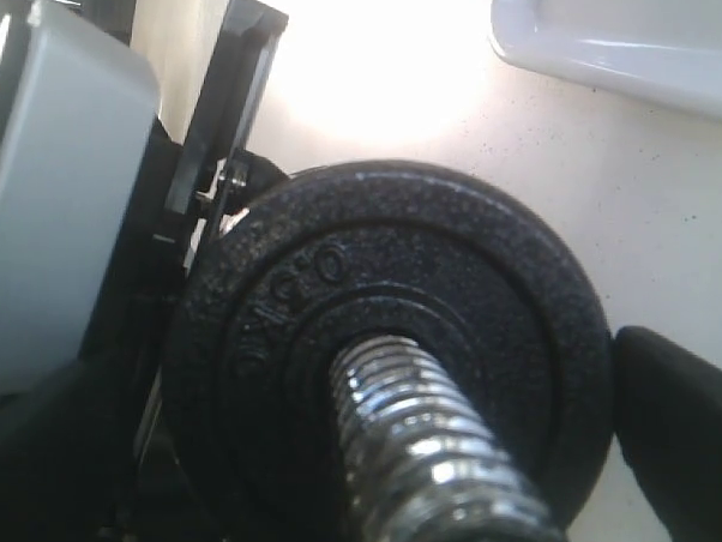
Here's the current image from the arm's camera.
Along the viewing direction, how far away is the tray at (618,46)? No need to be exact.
It's roughly 214 millimetres from the lens.
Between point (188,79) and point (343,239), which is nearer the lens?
Point (343,239) is nearer the lens.
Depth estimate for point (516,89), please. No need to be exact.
Estimated at 264 millimetres.
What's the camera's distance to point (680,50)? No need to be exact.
Estimated at 193 millimetres.
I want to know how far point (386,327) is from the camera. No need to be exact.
96 millimetres or so.
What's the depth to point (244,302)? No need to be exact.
95 millimetres or so.
